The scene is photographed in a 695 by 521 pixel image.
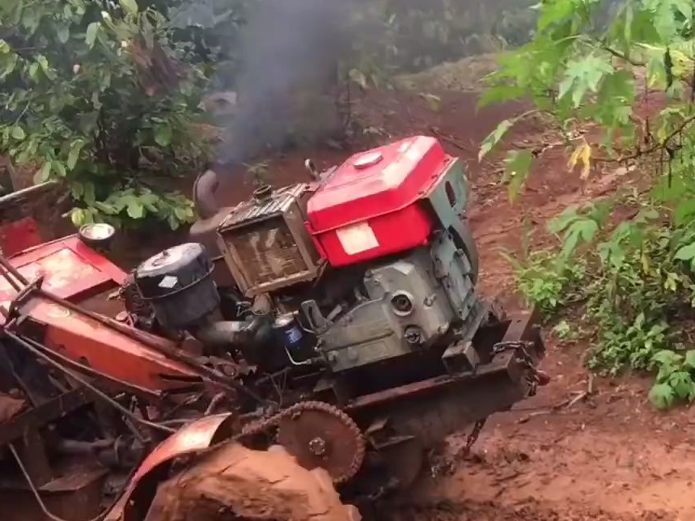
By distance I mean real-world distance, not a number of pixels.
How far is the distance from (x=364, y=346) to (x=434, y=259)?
391 millimetres

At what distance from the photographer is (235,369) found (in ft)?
13.7

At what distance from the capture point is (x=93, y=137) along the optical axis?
785 centimetres

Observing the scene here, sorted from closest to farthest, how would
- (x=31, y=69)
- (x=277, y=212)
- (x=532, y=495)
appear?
(x=277, y=212) → (x=532, y=495) → (x=31, y=69)

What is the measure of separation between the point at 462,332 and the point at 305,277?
0.58 meters

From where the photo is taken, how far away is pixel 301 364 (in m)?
4.10

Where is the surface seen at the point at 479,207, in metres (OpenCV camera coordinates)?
(0.96, -0.39, 8.25)

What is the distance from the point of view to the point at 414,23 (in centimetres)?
1103

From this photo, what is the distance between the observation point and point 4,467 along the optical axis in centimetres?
448

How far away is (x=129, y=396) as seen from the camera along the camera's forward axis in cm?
429

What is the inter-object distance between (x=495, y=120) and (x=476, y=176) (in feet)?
4.30

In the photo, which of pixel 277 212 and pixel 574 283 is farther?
pixel 574 283

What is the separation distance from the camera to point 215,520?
3764 millimetres

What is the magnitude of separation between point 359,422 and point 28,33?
476 centimetres

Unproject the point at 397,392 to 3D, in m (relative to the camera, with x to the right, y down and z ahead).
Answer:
(0.18, 0.46, 3.95)

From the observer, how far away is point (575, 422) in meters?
5.19

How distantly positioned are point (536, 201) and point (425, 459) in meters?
3.81

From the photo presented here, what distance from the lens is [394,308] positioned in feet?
12.5

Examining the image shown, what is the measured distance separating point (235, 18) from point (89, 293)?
196 inches

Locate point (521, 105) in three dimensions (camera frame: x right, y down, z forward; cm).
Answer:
(157, -140, 1018)

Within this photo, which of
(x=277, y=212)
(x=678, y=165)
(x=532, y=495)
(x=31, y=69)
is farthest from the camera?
(x=31, y=69)

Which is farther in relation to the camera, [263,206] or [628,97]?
[628,97]

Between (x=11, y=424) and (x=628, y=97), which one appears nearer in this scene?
(x=11, y=424)
